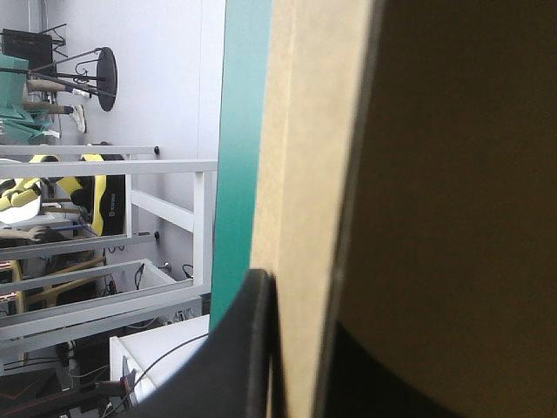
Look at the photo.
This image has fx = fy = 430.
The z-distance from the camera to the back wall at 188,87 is 2.71 m.
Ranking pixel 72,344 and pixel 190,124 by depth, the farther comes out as pixel 190,124.
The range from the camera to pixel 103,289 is 3.84 m.
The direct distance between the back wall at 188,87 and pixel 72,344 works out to 1.61 m.
